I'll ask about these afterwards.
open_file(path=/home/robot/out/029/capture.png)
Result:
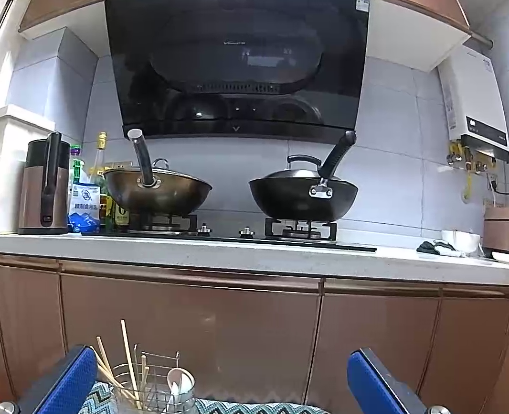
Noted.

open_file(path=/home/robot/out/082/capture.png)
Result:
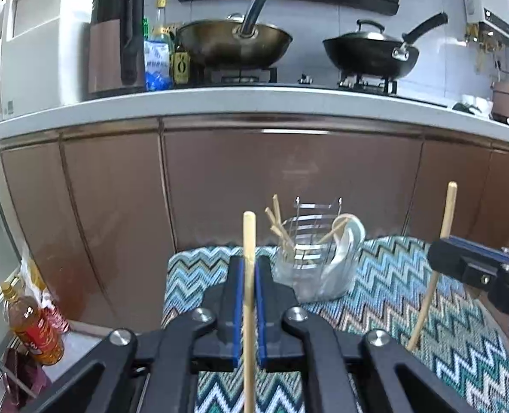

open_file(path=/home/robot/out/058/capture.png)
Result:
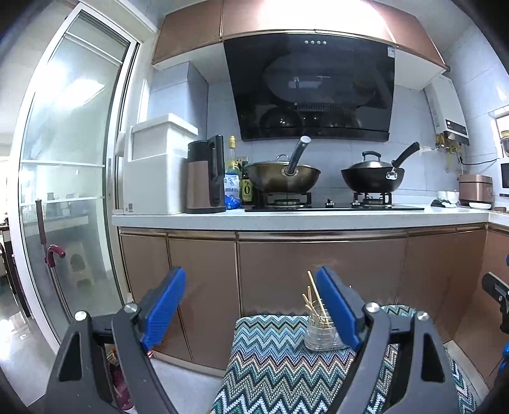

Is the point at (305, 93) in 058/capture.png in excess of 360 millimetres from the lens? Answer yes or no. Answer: Yes
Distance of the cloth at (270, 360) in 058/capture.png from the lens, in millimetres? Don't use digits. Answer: Three hundred eighty-eight millimetres
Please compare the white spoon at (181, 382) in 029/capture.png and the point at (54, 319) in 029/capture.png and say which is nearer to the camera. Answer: The white spoon at (181, 382) in 029/capture.png
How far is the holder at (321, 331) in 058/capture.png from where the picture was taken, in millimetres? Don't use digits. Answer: Three hundred eighty-five millimetres
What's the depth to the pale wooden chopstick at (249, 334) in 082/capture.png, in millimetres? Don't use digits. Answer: One hundred sixteen millimetres
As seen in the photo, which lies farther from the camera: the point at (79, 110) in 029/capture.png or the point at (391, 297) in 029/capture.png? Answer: The point at (79, 110) in 029/capture.png
